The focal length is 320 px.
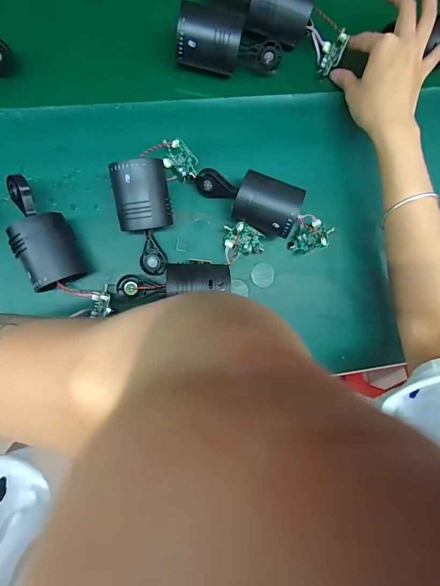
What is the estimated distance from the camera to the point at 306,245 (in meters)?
0.379

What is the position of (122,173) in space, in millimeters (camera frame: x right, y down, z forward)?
(-93, -114, 309)

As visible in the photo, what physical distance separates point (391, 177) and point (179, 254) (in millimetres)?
243

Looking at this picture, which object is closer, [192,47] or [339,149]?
[192,47]

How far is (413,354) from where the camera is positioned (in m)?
0.339

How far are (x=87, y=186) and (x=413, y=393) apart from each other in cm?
39.5

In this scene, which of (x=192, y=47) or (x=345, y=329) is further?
(x=345, y=329)

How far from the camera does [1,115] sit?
34.5 cm

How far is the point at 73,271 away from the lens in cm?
32.9

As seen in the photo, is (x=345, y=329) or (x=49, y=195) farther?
(x=345, y=329)

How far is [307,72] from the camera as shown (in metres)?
0.400

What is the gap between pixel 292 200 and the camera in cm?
33.5

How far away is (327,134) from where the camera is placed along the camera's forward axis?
392mm

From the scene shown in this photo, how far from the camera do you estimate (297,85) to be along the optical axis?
41.0 cm

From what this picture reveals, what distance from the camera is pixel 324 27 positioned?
392 millimetres

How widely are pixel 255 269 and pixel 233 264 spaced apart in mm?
28

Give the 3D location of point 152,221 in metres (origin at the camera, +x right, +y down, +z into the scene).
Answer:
(-0.067, -0.071, 0.324)

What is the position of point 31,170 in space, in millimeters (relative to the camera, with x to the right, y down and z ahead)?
(-206, -134, 354)

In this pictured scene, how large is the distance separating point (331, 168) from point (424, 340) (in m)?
0.225

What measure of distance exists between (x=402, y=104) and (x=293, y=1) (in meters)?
0.163

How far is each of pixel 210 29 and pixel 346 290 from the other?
32.3 centimetres
